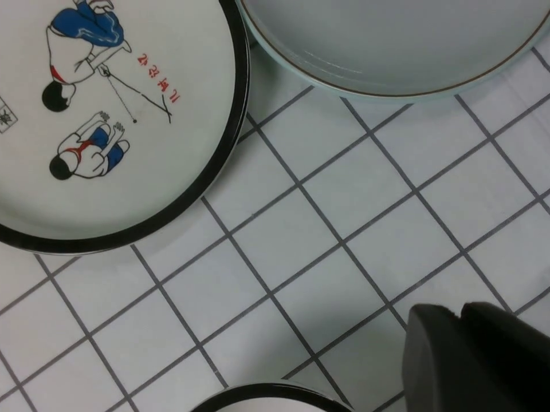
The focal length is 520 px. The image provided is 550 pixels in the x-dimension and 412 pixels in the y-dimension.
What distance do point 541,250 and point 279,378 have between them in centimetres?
15.1

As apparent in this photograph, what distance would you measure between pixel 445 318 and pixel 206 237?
19.0cm

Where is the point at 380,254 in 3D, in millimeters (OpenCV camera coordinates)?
(56, 26, 278)

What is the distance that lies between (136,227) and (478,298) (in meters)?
0.180

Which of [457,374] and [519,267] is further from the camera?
[519,267]

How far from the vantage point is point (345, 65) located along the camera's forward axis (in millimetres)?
278

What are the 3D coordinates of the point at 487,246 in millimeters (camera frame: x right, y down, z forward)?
(111, 21, 277)

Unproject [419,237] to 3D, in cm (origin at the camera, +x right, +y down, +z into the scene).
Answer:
(7.6, 1.7, 27.9)

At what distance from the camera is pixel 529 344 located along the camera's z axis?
9.9 cm

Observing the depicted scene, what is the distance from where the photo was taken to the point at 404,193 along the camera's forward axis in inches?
11.08

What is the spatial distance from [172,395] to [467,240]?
17.7 cm

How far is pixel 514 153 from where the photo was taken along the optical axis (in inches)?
11.07

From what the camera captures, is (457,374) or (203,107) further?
(203,107)

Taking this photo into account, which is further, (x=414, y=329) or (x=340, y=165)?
(x=340, y=165)

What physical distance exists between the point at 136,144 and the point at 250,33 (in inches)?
3.52

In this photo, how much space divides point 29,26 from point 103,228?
12.7 centimetres

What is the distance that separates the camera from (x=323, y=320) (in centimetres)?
27.6

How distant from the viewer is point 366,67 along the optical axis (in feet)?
0.912

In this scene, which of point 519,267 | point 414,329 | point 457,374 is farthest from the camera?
point 519,267

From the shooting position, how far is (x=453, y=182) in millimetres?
281

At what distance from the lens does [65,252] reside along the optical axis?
26.1 centimetres

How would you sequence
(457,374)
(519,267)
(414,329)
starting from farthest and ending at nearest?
(519,267)
(414,329)
(457,374)

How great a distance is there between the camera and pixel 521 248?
276 mm
